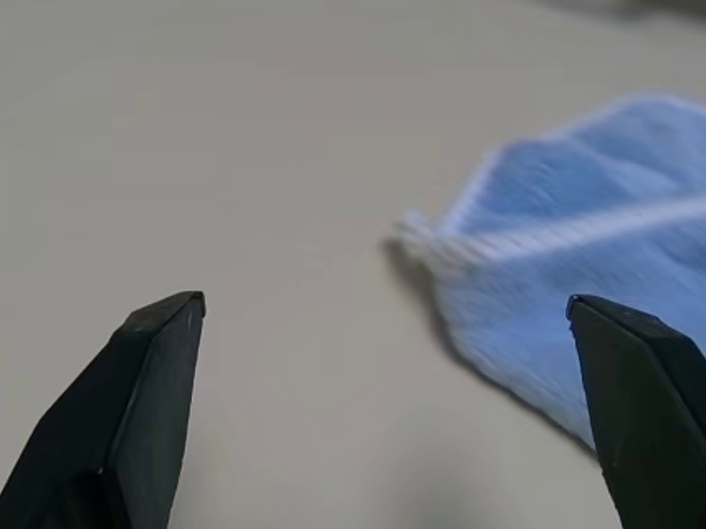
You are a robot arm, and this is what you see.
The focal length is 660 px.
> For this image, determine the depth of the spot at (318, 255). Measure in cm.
24.0
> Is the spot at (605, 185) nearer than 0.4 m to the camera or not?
Yes.
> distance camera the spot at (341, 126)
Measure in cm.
29.8
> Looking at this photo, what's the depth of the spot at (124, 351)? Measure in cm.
9.1
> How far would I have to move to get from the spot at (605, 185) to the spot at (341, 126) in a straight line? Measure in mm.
118
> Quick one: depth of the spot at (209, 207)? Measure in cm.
25.6
